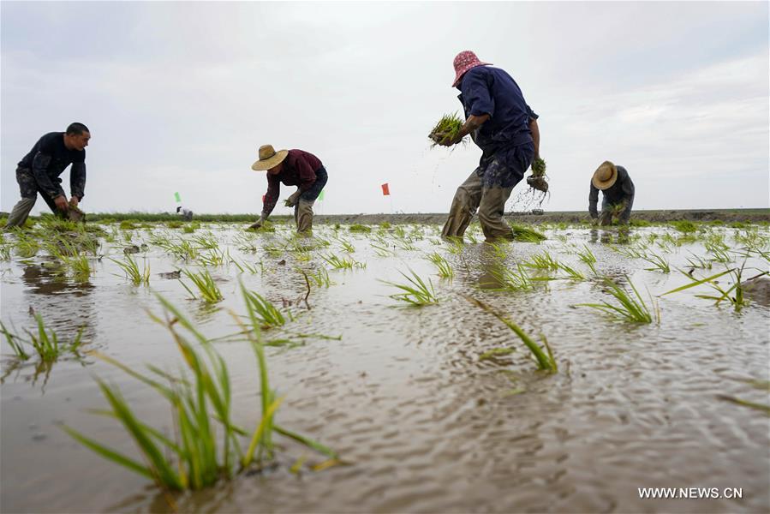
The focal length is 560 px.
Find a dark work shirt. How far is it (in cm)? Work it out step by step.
Pixel: (498, 108)
Edges: (475, 67), (515, 146)
Apparent size = √((515 − 475)² + (146 − 67)²) = 89 px
Actual size ≈ 67.2 cm
Distance = focal length × actual size ÷ apparent size = 560 × 67.2 ÷ 89 = 422.8 cm
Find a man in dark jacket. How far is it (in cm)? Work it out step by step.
Pixel: (496, 145)
Edges: (487, 237), (494, 68)
Apparent size = √((494 − 487)² + (237 − 68)²) = 169 px
Actual size ≈ 131.9 cm
Distance = focal length × actual size ÷ apparent size = 560 × 131.9 ÷ 169 = 437.1 cm
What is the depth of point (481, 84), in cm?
412.8
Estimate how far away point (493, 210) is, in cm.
448.4
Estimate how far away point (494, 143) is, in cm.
437.7
